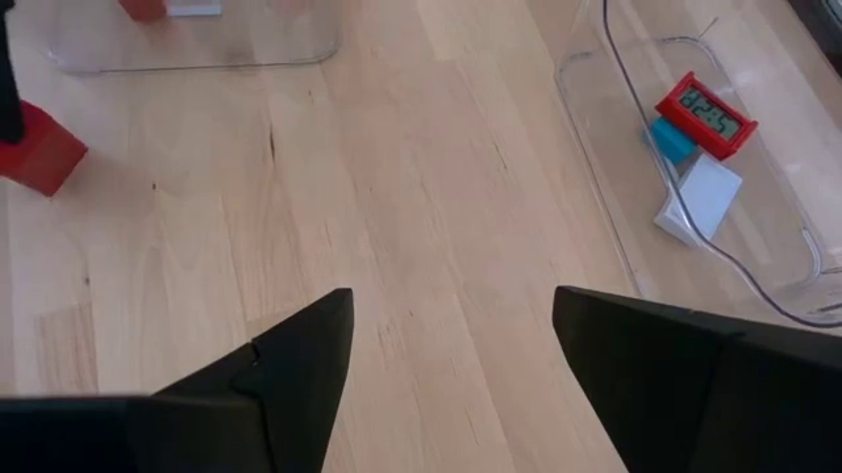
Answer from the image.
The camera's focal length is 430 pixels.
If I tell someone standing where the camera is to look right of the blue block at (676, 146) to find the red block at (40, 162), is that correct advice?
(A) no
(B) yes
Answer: (A) no
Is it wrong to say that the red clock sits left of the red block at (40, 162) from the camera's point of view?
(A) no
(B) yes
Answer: (B) yes
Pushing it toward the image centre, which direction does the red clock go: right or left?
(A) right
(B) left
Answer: (B) left
